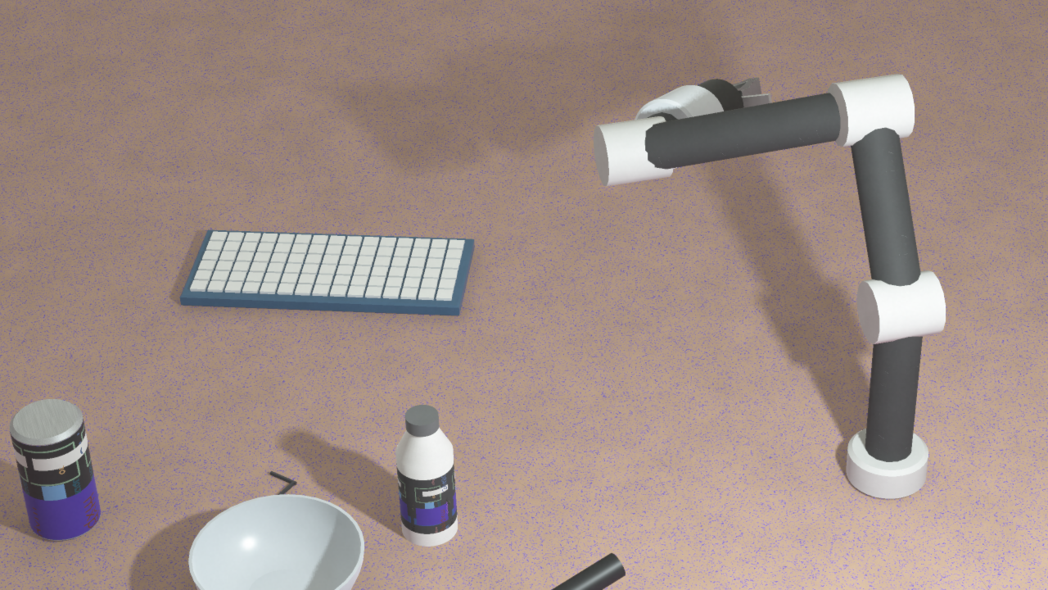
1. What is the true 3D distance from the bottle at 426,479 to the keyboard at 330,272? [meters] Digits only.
0.4
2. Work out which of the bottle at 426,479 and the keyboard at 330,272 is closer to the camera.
bottle
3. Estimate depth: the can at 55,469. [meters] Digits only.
1.9
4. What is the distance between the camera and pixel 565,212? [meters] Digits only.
2.4
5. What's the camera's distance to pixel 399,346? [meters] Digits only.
2.2
